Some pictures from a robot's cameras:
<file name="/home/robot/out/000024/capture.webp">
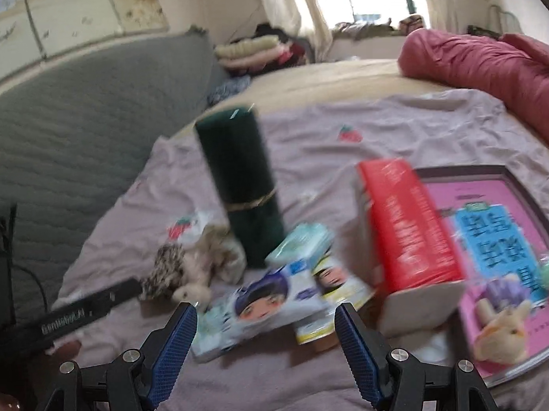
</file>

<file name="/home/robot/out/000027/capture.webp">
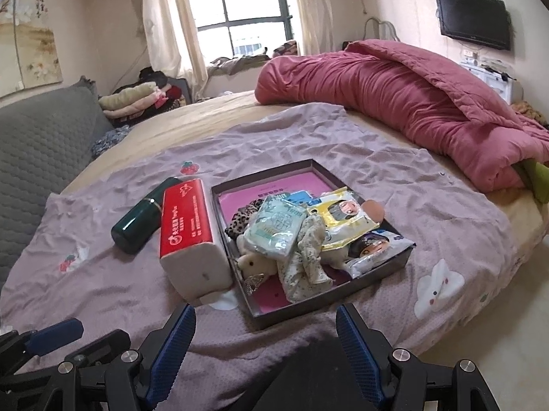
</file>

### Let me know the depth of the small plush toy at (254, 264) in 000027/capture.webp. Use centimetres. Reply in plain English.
Roughly 29.0 cm.

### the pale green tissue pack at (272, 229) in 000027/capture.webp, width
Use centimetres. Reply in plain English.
Somewhere near 5.4 cm.

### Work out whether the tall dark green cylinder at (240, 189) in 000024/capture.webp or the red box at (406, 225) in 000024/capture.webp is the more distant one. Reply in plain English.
The tall dark green cylinder is further.

